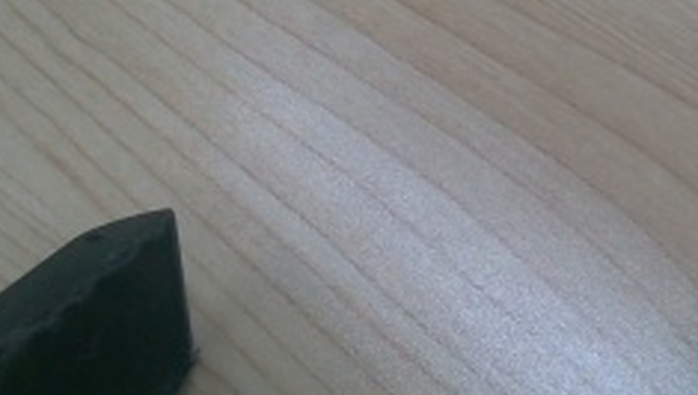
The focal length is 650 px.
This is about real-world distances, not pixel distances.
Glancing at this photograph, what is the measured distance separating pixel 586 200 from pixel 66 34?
0.102 m

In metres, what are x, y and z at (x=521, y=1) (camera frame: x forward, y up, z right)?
(0.123, 0.038, 0.034)

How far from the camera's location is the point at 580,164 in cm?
10.6

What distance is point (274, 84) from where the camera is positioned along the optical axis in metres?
0.121

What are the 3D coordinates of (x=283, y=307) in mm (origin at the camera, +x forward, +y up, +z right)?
(102, -17, -10)

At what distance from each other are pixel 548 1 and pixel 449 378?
0.075 meters

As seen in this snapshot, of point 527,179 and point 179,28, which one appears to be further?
point 179,28

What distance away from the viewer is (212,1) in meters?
0.132

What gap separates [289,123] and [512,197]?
4.1 cm

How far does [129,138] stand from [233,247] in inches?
1.17

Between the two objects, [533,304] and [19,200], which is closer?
[533,304]

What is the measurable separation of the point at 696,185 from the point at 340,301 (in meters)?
0.062

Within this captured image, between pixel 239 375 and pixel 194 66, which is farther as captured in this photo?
pixel 194 66

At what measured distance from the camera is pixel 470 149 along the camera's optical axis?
0.110 metres

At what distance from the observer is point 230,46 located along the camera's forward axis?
12.6 centimetres

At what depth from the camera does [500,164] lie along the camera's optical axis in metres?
0.108

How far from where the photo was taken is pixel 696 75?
0.111 meters

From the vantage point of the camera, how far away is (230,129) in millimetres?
118

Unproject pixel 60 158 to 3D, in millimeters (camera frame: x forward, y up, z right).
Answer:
(120, 7, -49)

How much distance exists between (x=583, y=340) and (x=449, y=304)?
0.069 ft

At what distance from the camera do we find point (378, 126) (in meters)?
0.114
